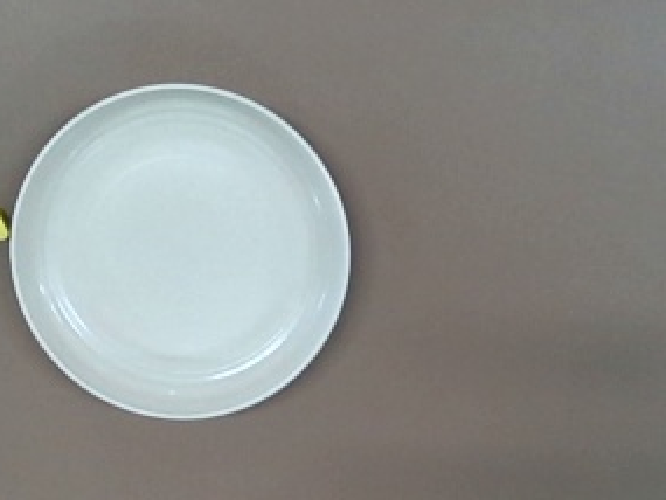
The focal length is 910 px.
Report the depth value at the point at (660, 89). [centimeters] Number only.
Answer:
55.8
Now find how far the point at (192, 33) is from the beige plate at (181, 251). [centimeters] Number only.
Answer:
12.6
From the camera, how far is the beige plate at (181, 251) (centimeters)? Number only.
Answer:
54.8
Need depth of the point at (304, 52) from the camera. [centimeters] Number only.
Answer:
53.8
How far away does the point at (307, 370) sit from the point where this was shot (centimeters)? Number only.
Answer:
57.2
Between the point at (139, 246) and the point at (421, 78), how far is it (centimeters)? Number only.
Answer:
19.4
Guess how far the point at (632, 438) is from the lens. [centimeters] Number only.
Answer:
59.6
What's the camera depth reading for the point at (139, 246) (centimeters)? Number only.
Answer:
54.6
